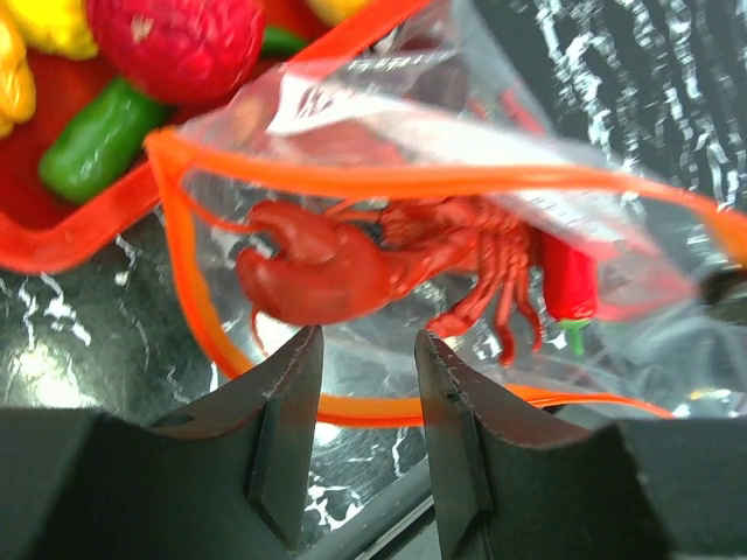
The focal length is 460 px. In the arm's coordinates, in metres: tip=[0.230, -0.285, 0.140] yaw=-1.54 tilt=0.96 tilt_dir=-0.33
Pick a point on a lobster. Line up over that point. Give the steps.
Lobster: pixel (328, 277)
Going straight down, the gripper lands at: (273, 318)
Gap right in the picture ≈ -0.003 m
Gap up in the picture ≈ 0.021 m
Picture right, in the arm's axes = (cos(yaw), sin(yaw)) = (cos(-1.54), sin(-1.54)) = (0.031, -1.000)
Picture up, in the arm's axes = (-sin(yaw), cos(yaw)) = (1.000, 0.031)
Move = gap right × picture right + gap up × picture up = -0.003 × (0.031, -1.000) + 0.021 × (1.000, 0.031) = (0.021, 0.004) m
Target = tip + move = (0.230, -0.285) + (0.021, 0.004) = (0.251, -0.281) m
Distance to move = √(0.021² + 0.004²) = 0.021 m
Lined up before moving (within 0.02 m)? 0.021 ≥ 0.02, so no
